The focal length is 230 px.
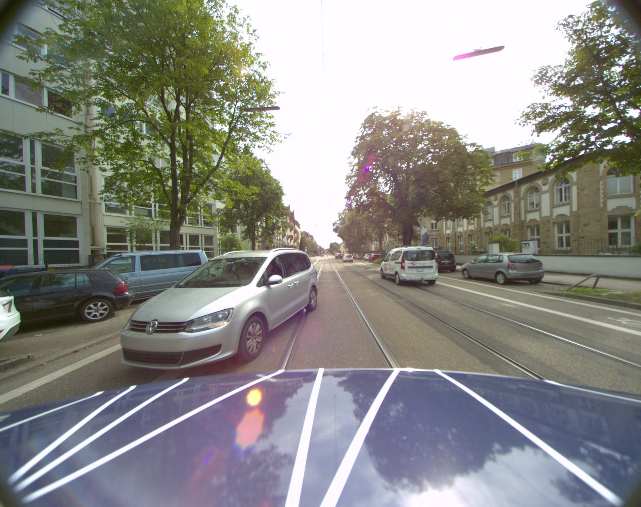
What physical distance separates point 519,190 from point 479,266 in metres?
16.4

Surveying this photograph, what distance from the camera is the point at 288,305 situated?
4549mm

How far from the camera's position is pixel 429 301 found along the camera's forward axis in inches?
297

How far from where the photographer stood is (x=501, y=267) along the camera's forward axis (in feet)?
33.5

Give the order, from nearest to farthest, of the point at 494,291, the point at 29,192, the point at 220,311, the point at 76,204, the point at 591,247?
1. the point at 220,311
2. the point at 494,291
3. the point at 29,192
4. the point at 76,204
5. the point at 591,247

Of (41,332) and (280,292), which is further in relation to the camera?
(41,332)

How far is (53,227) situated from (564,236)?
37.4m

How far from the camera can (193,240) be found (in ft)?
94.2

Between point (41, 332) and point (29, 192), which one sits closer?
point (41, 332)

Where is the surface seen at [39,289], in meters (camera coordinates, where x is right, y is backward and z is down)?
(-6.84, -5.46, 0.80)

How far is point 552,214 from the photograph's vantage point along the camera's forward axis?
18.7 metres

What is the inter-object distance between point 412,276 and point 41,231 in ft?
60.7

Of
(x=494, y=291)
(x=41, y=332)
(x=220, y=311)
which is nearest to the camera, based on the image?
(x=220, y=311)

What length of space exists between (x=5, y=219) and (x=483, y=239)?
133ft

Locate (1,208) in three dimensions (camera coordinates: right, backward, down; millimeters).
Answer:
(-15123, -10633, -2233)

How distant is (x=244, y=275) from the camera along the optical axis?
5.08m

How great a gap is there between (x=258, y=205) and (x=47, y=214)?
1581cm

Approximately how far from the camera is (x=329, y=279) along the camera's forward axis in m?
14.4

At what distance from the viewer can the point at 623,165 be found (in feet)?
20.5

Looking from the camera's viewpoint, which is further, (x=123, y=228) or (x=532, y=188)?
(x=532, y=188)

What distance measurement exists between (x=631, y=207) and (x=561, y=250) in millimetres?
4339

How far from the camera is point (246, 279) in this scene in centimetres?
515

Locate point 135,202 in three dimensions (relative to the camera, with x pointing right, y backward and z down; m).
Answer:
(-10.62, -12.84, -3.04)
